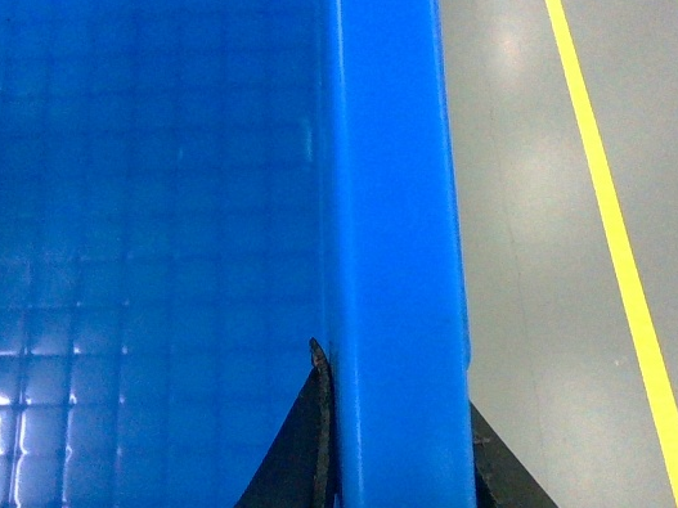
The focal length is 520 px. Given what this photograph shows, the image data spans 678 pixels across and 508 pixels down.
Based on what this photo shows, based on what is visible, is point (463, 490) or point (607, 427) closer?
point (463, 490)

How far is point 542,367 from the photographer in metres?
1.128

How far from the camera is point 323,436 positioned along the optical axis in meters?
0.069

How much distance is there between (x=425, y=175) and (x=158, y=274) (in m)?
0.182

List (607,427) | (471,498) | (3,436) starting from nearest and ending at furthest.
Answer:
(471,498), (3,436), (607,427)

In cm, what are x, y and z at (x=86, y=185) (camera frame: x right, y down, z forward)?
(-11.9, -3.2, 23.8)

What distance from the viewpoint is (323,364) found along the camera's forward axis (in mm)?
81

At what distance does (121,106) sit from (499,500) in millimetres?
246

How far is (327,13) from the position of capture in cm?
7.8

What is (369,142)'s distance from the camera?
0.073 meters

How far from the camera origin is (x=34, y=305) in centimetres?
22.4

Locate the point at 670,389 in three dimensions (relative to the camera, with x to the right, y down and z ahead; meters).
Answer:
(0.753, 0.308, 1.179)

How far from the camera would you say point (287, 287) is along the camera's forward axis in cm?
22.7

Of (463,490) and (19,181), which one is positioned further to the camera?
(19,181)

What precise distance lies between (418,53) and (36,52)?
249mm

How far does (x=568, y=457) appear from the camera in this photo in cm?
108.3

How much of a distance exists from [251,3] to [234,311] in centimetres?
15.4

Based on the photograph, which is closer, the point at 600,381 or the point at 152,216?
the point at 152,216

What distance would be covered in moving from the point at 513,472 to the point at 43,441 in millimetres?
213

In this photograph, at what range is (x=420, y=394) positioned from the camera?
0.067 meters

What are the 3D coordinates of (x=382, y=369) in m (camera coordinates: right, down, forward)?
(0.006, 0.016, 0.069)

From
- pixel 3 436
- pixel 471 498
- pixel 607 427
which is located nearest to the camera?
pixel 471 498

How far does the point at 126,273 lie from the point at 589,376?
3.824ft
